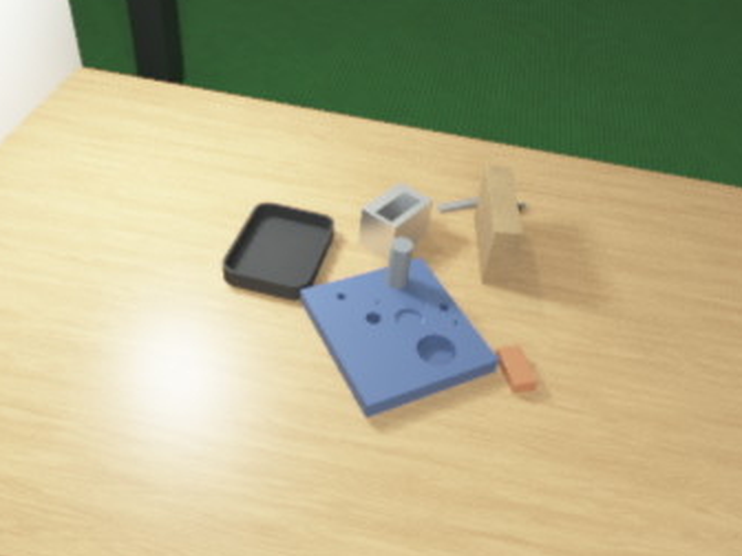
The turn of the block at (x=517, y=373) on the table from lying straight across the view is 76 deg.
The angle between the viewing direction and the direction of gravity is 46 deg.
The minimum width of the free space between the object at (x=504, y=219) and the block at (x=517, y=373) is 127 mm.
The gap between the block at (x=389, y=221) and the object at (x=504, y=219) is 76 mm.
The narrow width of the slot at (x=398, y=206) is 31 mm.
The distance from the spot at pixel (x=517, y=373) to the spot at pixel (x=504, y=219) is 220 mm.
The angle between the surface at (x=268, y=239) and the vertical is 90 deg.
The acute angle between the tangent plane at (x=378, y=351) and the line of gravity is 90 deg.
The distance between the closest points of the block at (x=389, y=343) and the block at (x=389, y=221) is 27 mm.
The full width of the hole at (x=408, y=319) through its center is 37 mm.
